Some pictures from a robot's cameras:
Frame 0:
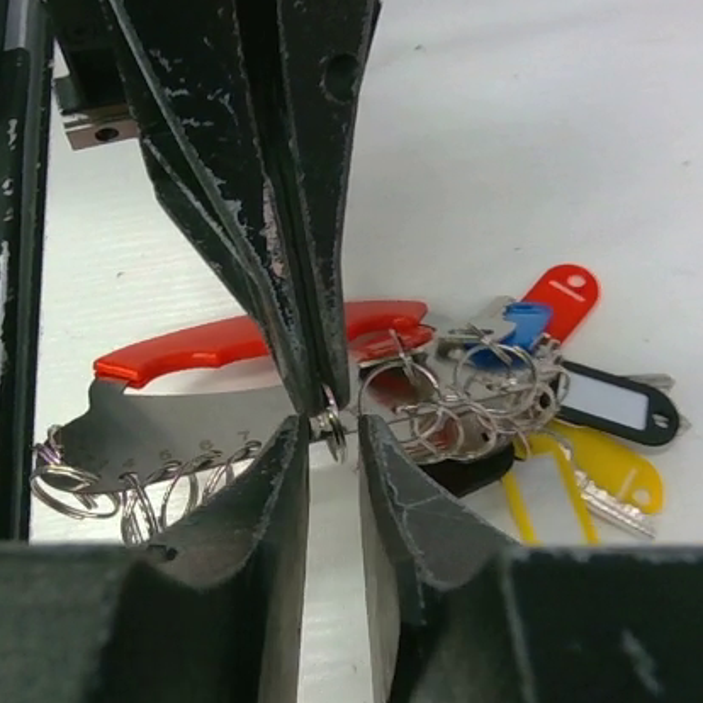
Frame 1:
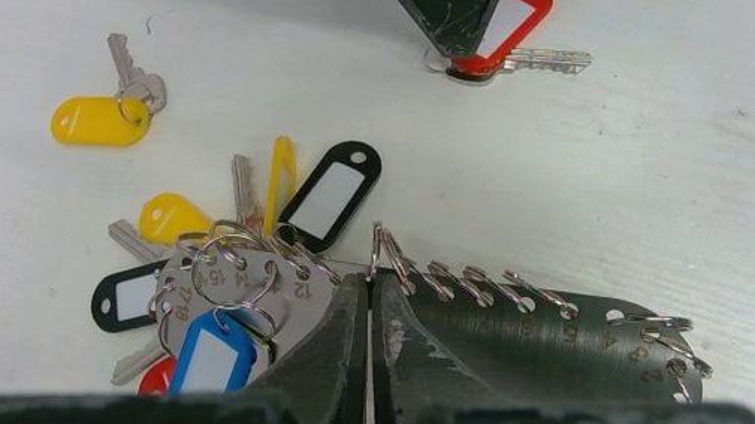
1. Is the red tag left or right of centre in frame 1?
right
